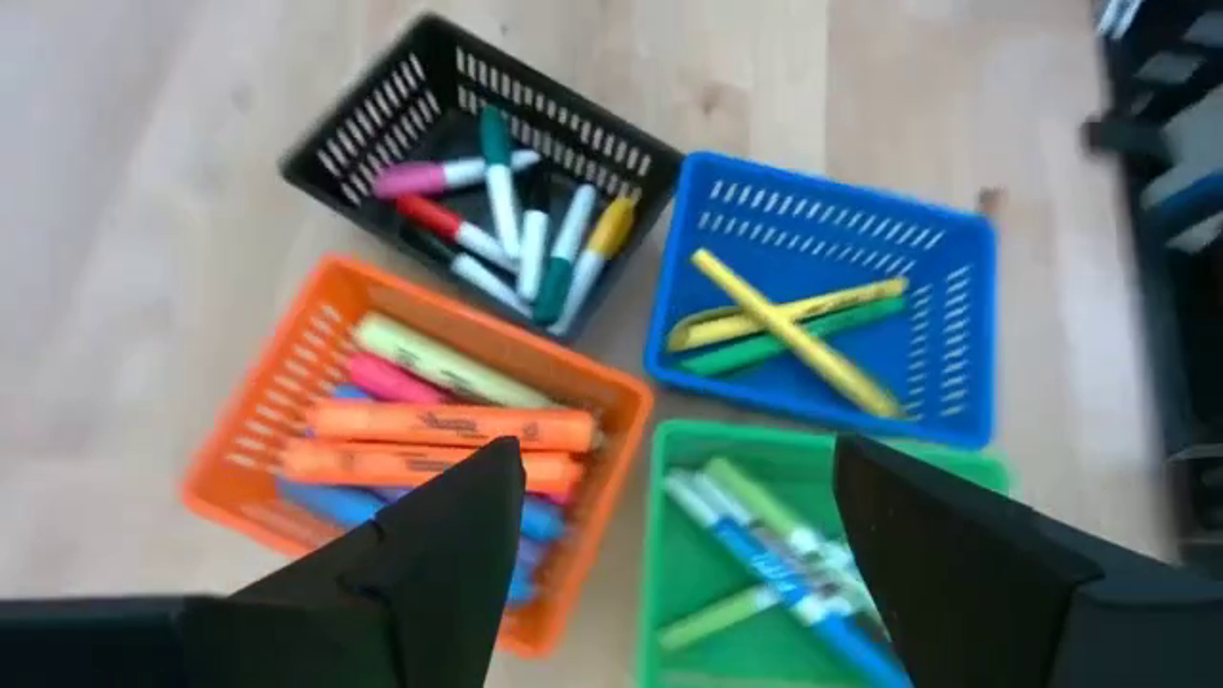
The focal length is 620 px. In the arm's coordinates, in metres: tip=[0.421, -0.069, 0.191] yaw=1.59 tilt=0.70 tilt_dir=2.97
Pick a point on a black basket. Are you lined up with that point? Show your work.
Black basket: at (402, 117)
Going straight down, the gripper lands at: (589, 517)
Gap right in the picture ≈ -0.094 m
Gap up in the picture ≈ 0.197 m
Picture right, in the arm's axes = (cos(yaw), sin(yaw)) = (cos(1.59), sin(1.59)) = (-0.019, 1.000)
Picture up, in the arm's axes = (-sin(yaw), cos(yaw)) = (-1.000, -0.019)
Move = gap right × picture right + gap up × picture up = -0.094 × (-0.019, 1.000) + 0.197 × (-1.000, -0.019) = (-0.195, -0.098) m
Target = tip + move = (0.421, -0.069) + (-0.195, -0.098) = (0.226, -0.167) m
Length of the move = √((-0.195)² + (-0.098)²) = 0.218 m
Lined up (within 0.02 m)? 0.218 ≥ 0.02, so no
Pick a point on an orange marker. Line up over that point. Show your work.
Orange marker: at (413, 423)
Going straight down, the gripper lands at: (589, 517)
Gap right in the picture ≈ -0.072 m
Gap up in the picture ≈ 0.039 m
Picture right, in the arm's axes = (cos(yaw), sin(yaw)) = (cos(1.59), sin(1.59)) = (-0.019, 1.000)
Picture up, in the arm's axes = (-sin(yaw), cos(yaw)) = (-1.000, -0.019)
Move = gap right × picture right + gap up × picture up = -0.072 × (-0.019, 1.000) + 0.039 × (-1.000, -0.019) = (-0.038, -0.073) m
Target = tip + move = (0.421, -0.069) + (-0.038, -0.073) = (0.383, -0.142) m
Length of the move = √((-0.038)² + (-0.073)²) = 0.082 m
Lined up before the move (within 0.02 m)? 0.082 ≥ 0.02, so no
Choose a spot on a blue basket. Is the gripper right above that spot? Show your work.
Blue basket: at (813, 236)
Going straight down, the gripper lands at: (589, 517)
Gap right in the picture ≈ 0.119 m
Gap up in the picture ≈ 0.145 m
Picture right, in the arm's axes = (cos(yaw), sin(yaw)) = (cos(1.59), sin(1.59)) = (-0.019, 1.000)
Picture up, in the arm's axes = (-sin(yaw), cos(yaw)) = (-1.000, -0.019)
Move = gap right × picture right + gap up × picture up = 0.119 × (-0.019, 1.000) + 0.145 × (-1.000, -0.019) = (-0.147, 0.116) m
Target = tip + move = (0.421, -0.069) + (-0.147, 0.116) = (0.274, 0.047) m
Length of the move = √((-0.147)² + 0.116²) = 0.187 m
Lined up (within 0.02 m)? 0.187 ≥ 0.02, so no
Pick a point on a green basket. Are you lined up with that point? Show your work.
Green basket: at (761, 656)
Going straight down, the gripper lands at: (589, 517)
Gap right in the picture ≈ 0.085 m
Gap up in the picture ≈ -0.058 m
Picture right, in the arm's axes = (cos(yaw), sin(yaw)) = (cos(1.59), sin(1.59)) = (-0.019, 1.000)
Picture up, in the arm's axes = (-sin(yaw), cos(yaw)) = (-1.000, -0.019)
Move = gap right × picture right + gap up × picture up = 0.085 × (-0.019, 1.000) + (-0.058) × (-1.000, -0.019) = (0.056, 0.086) m
Target = tip + move = (0.421, -0.069) + (0.056, 0.086) = (0.477, 0.017) m
Length of the move = √(0.056² + 0.086²) = 0.103 m
Lined up (within 0.02 m)? 0.103 ≥ 0.02, so no
